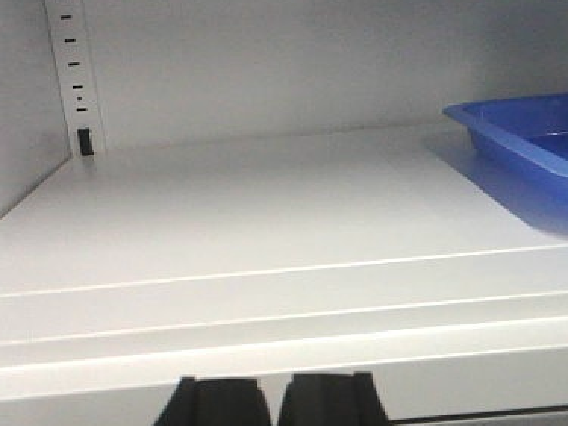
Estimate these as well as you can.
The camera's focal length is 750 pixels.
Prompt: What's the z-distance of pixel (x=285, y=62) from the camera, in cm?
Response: The depth is 67.7cm.

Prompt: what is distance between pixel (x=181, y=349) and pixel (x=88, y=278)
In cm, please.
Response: Just about 9.2cm.

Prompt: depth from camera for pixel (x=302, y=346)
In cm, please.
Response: Depth: 28.4cm.

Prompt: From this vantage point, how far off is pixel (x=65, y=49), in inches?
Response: Somewhere near 25.9in.

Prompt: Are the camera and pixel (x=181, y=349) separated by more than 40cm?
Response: No

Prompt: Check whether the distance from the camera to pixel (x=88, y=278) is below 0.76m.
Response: Yes

